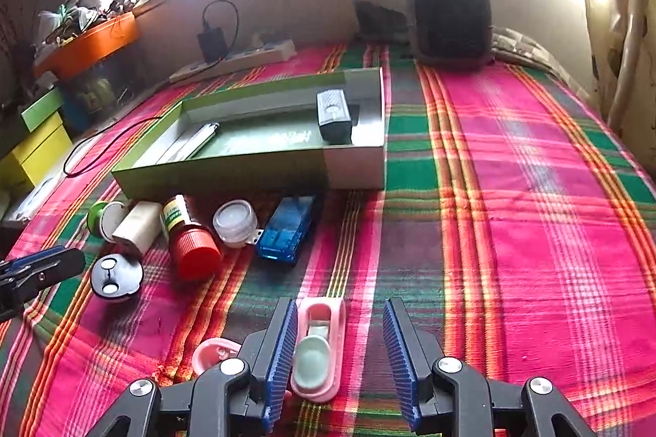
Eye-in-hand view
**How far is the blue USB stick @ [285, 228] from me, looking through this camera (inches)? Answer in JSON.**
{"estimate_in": 7.0}

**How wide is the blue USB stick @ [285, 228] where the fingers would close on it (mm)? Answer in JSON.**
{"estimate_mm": 25}

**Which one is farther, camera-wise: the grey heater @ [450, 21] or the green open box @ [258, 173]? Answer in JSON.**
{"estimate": "grey heater"}

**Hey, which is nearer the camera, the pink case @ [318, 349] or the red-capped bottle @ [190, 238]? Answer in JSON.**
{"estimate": "pink case"}

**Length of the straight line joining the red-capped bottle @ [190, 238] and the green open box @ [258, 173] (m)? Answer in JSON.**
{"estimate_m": 0.071}

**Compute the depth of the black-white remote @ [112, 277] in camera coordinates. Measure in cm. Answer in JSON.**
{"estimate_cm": 16.7}

